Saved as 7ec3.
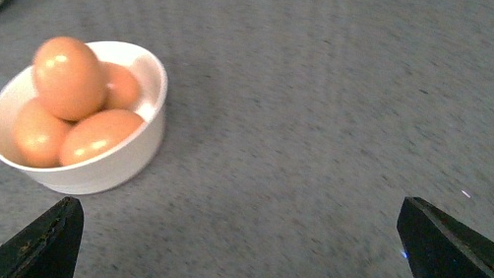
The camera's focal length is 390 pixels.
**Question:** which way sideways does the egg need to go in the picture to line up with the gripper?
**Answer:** right

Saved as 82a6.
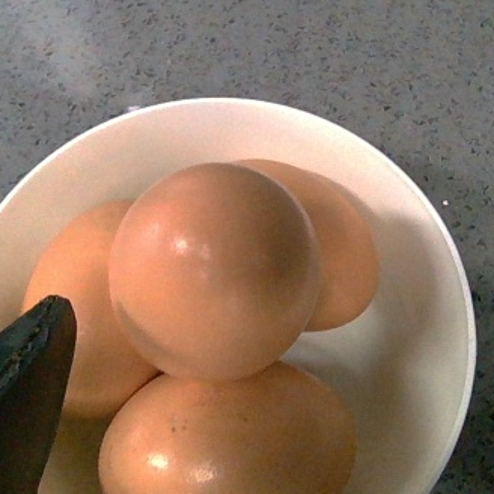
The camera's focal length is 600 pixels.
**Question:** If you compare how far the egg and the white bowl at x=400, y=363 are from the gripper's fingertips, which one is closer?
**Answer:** the egg

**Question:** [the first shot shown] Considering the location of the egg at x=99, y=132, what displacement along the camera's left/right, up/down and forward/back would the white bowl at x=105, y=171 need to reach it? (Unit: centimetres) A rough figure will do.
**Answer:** left: 0 cm, up: 2 cm, forward: 0 cm

